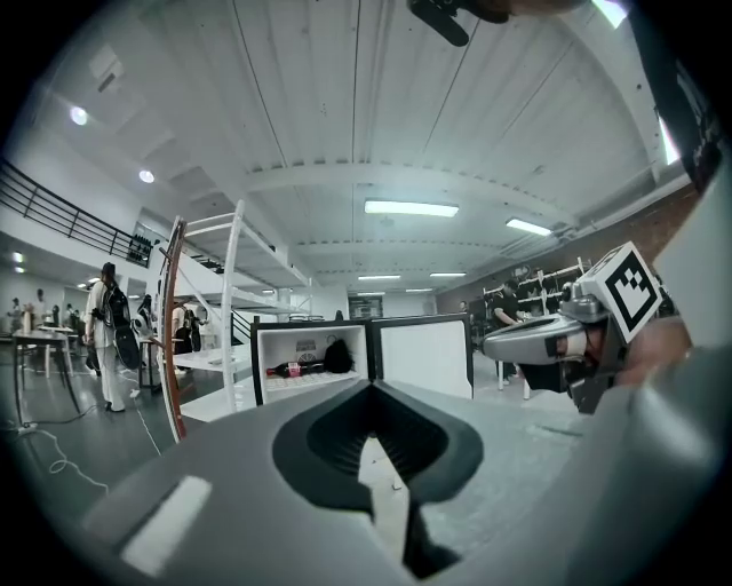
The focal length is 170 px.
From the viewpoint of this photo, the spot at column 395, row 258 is 4.36 m away.
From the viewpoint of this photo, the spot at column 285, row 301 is 2.75 m away.
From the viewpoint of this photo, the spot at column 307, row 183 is 1.63 m away.
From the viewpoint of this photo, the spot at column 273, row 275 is 1.98 m away.
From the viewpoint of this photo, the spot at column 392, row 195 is 2.17 m away.
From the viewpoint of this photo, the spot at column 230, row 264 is 0.81 m away.
